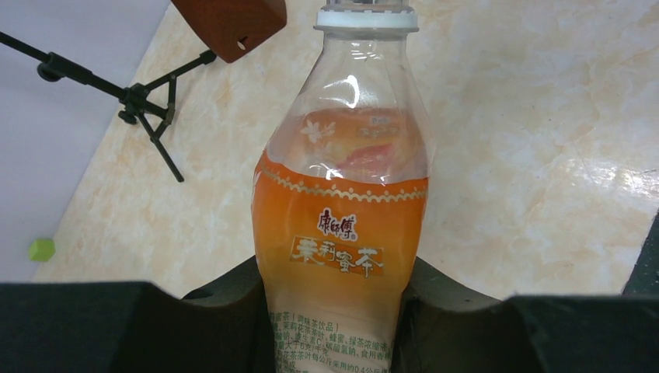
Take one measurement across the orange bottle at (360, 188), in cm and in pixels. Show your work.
Physical size ~ 4.8 cm
Edge pixels: (255, 175), (427, 197)
Apparent size = sqrt((427 - 255)**2 + (197 - 175)**2) = 173 px
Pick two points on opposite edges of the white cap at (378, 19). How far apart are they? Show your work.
Physical size ~ 2.5 cm
Edge pixels: (317, 19), (416, 19)
Apparent size = 416 - 317 = 99 px
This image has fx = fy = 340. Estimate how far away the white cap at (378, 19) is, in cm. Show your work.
Depth = focal length * physical size / apparent size = 340 * 2.5 / 99 = 8.6 cm
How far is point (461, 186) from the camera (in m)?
0.28
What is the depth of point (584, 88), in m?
0.25
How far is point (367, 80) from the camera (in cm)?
8.7
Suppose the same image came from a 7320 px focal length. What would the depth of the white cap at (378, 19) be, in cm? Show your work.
Depth = focal length * physical size / apparent size = 7320 * 2.5 / 99 = 184.8 cm
